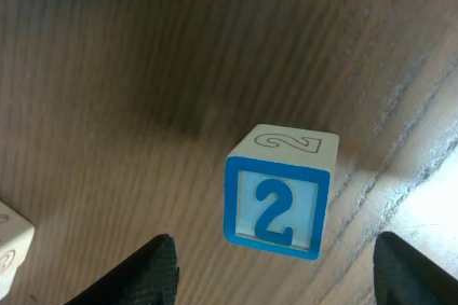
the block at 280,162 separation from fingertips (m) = 0.027
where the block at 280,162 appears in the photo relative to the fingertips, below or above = above
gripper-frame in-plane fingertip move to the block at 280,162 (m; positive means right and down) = (0.002, -0.026)
